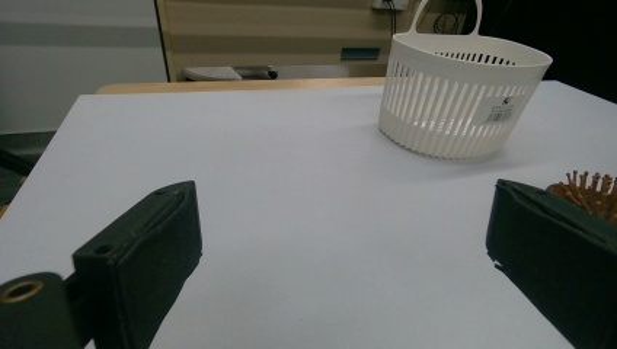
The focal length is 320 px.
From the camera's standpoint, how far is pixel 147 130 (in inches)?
12.83

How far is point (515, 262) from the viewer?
3.22 inches

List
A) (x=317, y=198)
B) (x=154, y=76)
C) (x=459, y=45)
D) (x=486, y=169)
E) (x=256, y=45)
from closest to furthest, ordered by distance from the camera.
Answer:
(x=317, y=198)
(x=486, y=169)
(x=459, y=45)
(x=154, y=76)
(x=256, y=45)

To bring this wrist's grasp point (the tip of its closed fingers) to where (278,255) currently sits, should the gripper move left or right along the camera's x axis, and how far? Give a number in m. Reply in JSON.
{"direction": "left", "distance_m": 0.030}

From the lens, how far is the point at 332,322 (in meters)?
0.174

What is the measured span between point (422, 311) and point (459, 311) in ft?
0.073

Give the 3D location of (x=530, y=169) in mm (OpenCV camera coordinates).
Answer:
(233, -6, 331)

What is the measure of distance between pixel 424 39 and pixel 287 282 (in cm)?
30.2

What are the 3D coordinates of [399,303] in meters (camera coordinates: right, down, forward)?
(0.054, 0.077, 0.187)

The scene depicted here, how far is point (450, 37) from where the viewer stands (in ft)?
1.188

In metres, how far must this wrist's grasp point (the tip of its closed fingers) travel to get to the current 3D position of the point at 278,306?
0.097

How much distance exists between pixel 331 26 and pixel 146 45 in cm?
80.1

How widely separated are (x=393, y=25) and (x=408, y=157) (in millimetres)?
1459

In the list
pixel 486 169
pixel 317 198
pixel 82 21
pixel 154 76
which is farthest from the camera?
pixel 154 76

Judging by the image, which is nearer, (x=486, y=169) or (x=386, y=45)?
(x=486, y=169)

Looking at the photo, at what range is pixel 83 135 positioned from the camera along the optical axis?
1.005 feet

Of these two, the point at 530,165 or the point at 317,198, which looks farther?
the point at 530,165

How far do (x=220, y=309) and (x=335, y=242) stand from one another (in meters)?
0.088

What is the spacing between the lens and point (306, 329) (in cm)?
16.9

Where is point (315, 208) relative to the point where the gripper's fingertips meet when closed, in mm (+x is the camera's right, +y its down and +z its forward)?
(-5, 19, 137)

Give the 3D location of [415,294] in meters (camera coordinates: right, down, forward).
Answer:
(0.065, 0.074, 0.194)

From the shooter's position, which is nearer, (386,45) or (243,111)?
(243,111)

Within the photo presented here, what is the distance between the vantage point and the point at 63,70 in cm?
120.4

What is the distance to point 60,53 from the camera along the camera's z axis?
1172 mm

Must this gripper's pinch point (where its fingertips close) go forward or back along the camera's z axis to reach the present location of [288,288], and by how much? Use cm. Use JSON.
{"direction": "forward", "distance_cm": 7.5}

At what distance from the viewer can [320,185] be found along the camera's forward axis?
276 millimetres

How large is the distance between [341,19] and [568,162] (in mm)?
1324
